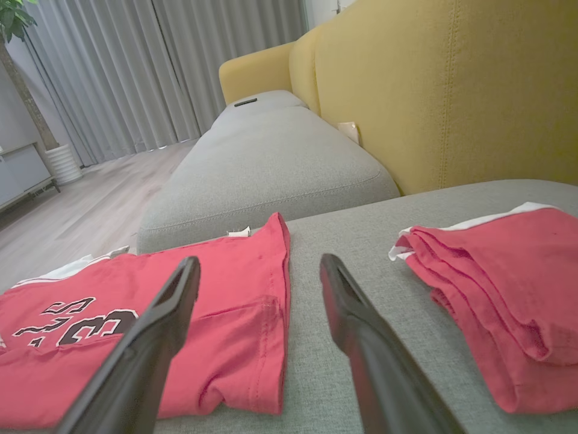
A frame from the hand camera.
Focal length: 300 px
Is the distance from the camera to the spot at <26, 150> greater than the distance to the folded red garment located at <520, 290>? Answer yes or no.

Yes.

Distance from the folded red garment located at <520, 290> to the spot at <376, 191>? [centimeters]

43.5 centimeters.

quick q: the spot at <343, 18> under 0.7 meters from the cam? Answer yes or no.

No.

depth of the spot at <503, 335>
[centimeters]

15.6 centimeters.

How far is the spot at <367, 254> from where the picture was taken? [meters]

0.294 meters.

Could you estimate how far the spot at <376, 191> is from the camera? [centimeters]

59.3 centimeters.

